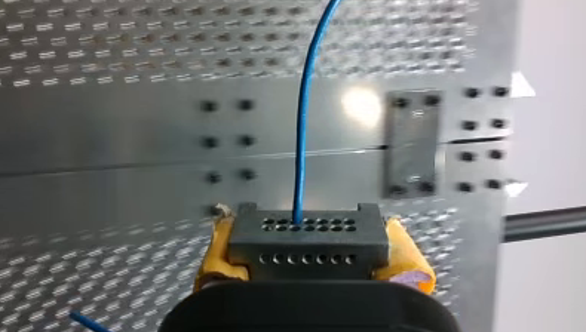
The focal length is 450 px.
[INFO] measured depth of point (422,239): 17.2 in
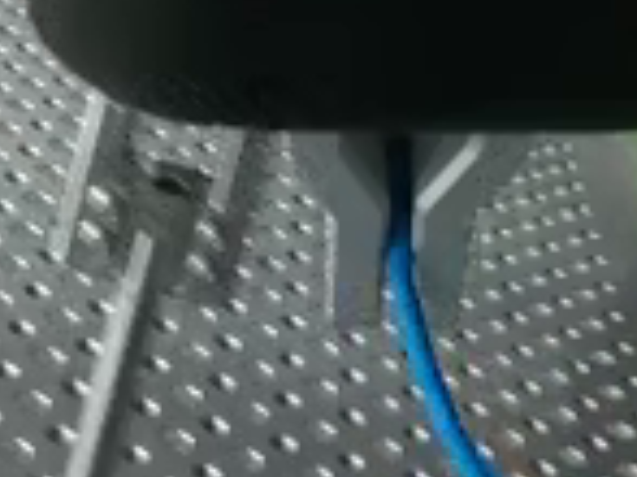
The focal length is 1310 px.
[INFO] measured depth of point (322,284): 17.5 in
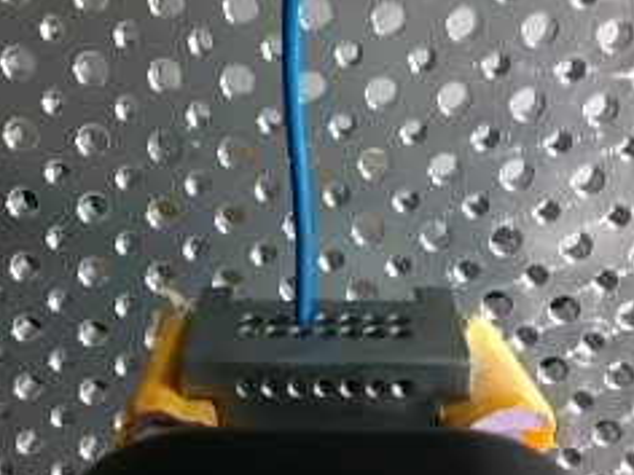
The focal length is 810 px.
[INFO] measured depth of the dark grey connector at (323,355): 4.5 in
